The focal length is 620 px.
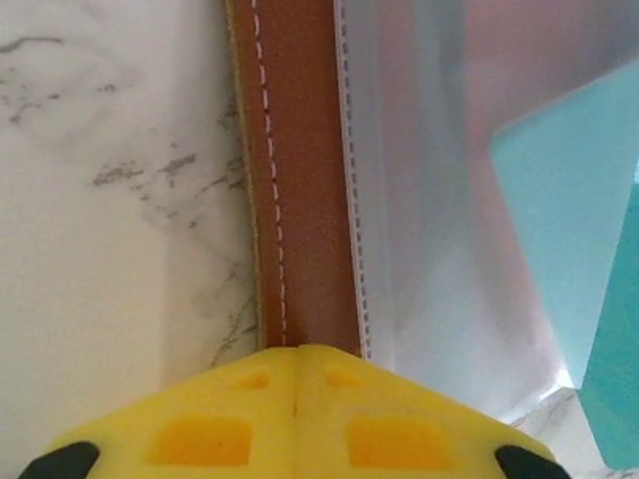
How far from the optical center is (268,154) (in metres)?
0.080

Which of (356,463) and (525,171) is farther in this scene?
(525,171)

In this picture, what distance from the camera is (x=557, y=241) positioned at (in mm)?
110

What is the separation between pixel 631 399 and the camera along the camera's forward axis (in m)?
0.122

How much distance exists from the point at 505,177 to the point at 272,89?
47 millimetres

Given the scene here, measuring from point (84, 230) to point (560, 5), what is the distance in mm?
84

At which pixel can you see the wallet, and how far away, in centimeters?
(291, 127), 8.0 centimeters

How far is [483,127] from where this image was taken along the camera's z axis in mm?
100

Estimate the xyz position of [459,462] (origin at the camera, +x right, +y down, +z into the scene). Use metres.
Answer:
(0.014, 0.022, 0.064)

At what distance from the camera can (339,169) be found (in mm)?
86

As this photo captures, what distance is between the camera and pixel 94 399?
7.9cm

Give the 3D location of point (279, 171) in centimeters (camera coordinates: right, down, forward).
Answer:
(-0.5, -0.9, 8.1)

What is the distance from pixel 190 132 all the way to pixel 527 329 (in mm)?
81

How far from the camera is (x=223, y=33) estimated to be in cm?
7.3

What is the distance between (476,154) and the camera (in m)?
0.100

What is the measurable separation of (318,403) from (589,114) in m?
0.063

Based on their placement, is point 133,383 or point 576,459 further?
point 576,459

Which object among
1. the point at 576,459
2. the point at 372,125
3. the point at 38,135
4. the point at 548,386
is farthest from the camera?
the point at 576,459
